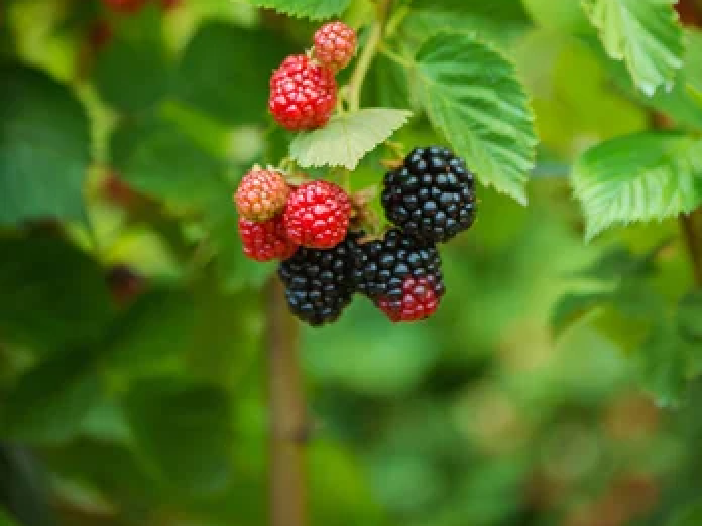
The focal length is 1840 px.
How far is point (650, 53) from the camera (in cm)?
43.7
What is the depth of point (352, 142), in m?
0.38
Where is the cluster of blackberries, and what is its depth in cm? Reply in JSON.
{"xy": [345, 250], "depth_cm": 40.3}
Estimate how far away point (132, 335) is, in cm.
59.0
